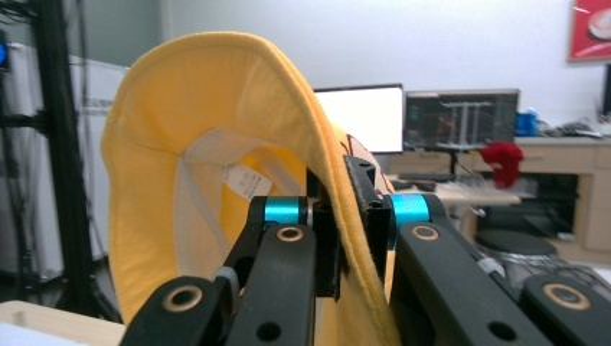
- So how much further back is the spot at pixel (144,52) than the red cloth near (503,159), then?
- I'd say 1.75 m.
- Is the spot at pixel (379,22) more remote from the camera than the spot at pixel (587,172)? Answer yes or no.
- yes
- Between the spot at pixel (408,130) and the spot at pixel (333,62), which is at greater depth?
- That would be the spot at pixel (333,62).
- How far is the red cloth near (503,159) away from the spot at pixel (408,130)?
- Estimated: 0.54 m.
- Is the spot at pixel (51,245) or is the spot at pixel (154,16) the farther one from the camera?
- The spot at pixel (154,16) sits farther back.
